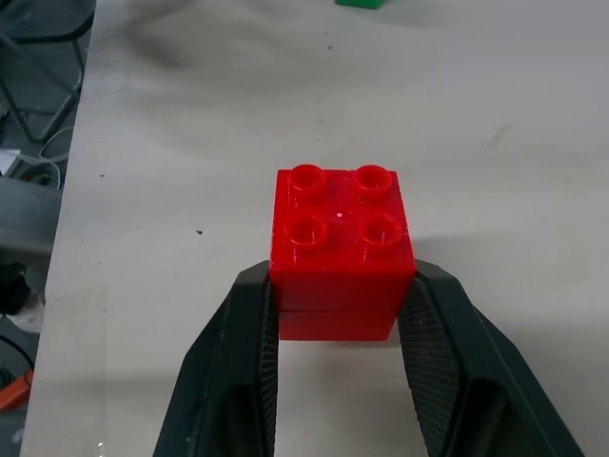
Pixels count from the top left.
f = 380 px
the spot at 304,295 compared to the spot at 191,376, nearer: the spot at 191,376
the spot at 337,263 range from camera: 3.1 in
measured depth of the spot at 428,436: 2.9 in
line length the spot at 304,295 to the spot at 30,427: 4.2 in
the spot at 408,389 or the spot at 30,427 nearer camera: the spot at 408,389
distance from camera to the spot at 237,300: 2.8 in
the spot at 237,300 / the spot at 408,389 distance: 1.7 in
